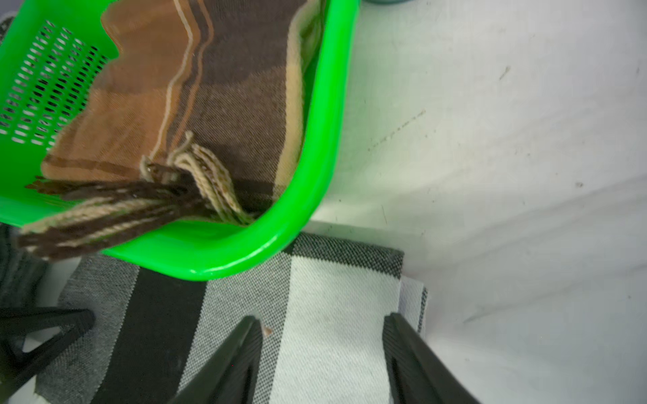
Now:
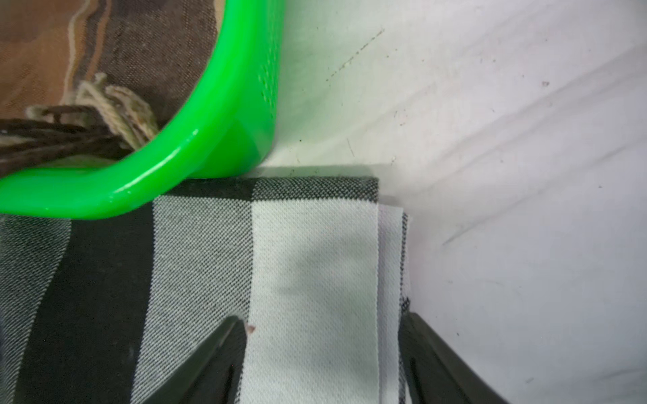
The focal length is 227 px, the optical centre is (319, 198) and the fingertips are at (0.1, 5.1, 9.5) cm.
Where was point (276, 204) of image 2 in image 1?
[313, 262]
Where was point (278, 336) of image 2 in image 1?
[301, 378]
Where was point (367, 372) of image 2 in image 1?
out of view
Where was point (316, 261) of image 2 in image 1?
[341, 319]
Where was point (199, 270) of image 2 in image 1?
[241, 304]
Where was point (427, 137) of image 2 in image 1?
[456, 217]
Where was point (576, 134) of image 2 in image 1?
[607, 240]
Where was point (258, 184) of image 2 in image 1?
[299, 241]
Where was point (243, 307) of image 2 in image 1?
[275, 345]
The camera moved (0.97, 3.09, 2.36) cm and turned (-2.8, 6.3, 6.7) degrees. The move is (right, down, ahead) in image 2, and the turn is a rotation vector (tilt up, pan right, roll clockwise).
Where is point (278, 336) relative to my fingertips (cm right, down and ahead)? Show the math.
Same point in image 1: (301, 378)
Lens distortion: small, but non-square pixels can throw off triangulation
Depth by eye: about 12.8 cm
Right of the camera: about -2.4 cm
Down from the camera: about 7.3 cm
Offset = (right, down, depth) - fingertips = (-2.4, 7.3, 12.8) - (0.1, 5.1, 9.5) = (-2.5, 2.2, 3.3) cm
Would the fingertips close on that exact spot? no
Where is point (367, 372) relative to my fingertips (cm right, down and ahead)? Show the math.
Same point in image 1: out of view, so can't triangulate
Depth by eye: about 11.9 cm
Right of the camera: about 2.5 cm
Down from the camera: about 8.5 cm
Offset = (right, down, depth) - fingertips = (2.5, 8.5, 11.9) - (0.1, 5.1, 9.5) = (2.4, 3.4, 2.4) cm
Would the fingertips close on that exact spot? no
